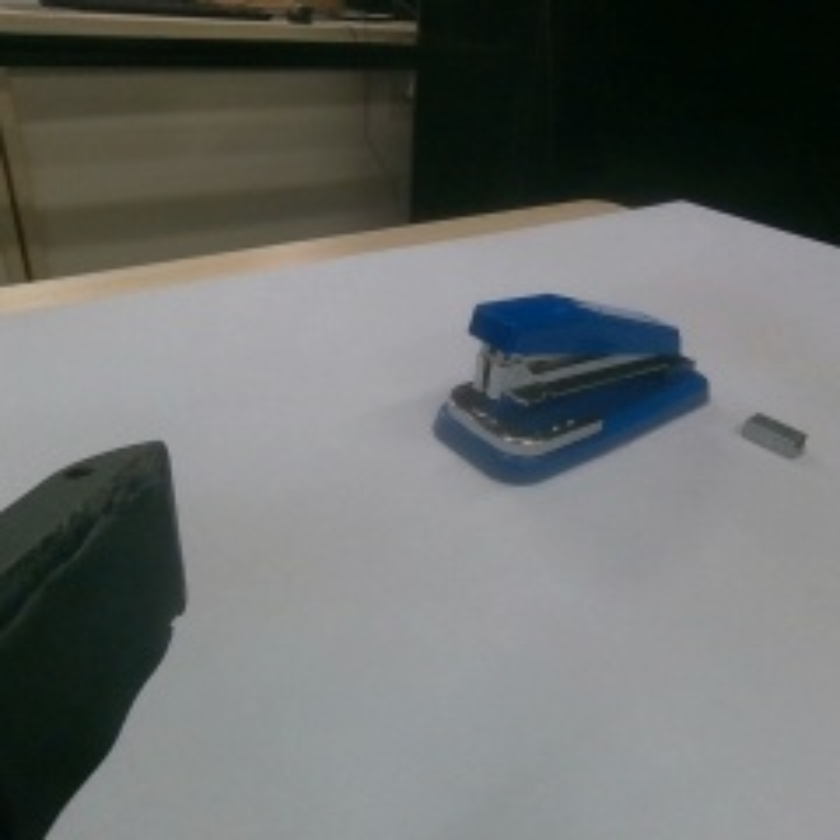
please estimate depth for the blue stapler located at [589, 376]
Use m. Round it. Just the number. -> 0.32
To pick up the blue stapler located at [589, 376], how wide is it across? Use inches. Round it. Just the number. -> 3
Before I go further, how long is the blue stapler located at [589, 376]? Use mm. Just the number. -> 109
